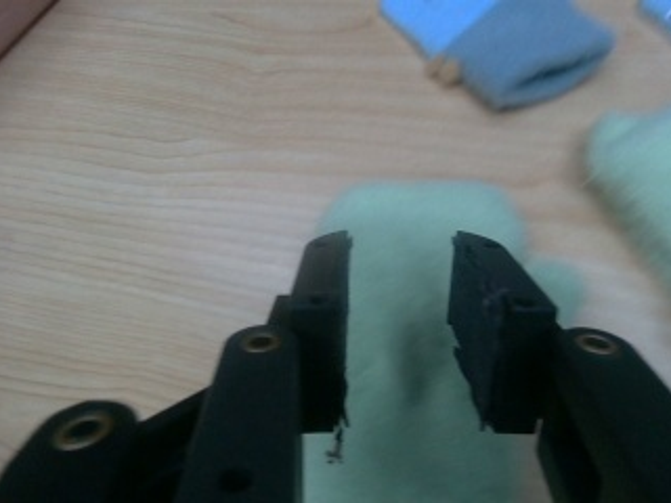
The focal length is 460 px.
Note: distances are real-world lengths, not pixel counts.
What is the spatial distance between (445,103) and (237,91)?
0.339 feet

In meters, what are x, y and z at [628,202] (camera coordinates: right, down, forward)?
(0.096, -0.016, 0.144)

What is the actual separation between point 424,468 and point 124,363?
0.12m

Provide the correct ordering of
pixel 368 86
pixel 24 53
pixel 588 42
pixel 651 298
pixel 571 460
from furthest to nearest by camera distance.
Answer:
pixel 24 53 → pixel 368 86 → pixel 588 42 → pixel 651 298 → pixel 571 460

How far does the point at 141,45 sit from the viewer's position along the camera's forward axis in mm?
267

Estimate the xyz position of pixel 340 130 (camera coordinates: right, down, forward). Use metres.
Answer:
(0.003, -0.054, 0.204)

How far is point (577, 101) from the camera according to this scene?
0.19m

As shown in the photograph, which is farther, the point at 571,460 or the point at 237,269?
the point at 237,269

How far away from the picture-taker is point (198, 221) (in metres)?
0.19

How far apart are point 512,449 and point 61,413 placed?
0.264 ft

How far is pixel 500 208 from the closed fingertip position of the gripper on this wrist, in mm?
52

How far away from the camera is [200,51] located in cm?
25.3

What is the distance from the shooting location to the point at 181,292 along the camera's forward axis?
177mm

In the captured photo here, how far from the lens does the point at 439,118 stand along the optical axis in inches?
7.78

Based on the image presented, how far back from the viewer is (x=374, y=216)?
149 millimetres

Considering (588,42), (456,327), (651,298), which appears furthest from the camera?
(588,42)

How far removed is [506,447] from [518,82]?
14.4 centimetres

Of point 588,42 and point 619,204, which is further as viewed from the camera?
point 588,42

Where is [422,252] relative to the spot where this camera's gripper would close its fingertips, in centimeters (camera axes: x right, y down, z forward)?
(1.2, -0.6, 2.1)

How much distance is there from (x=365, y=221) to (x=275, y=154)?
0.07 meters

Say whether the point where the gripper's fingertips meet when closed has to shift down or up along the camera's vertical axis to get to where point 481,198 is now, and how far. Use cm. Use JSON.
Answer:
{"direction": "up", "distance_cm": 2.4}

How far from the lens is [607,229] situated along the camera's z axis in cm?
15.7

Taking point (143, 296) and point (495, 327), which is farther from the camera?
point (143, 296)

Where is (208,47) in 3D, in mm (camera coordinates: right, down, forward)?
(-70, -113, 254)

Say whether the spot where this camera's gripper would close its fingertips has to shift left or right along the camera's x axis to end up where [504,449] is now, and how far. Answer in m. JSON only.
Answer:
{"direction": "right", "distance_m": 0.021}

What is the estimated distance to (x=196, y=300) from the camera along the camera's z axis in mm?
174

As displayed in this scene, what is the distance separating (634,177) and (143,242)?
184mm
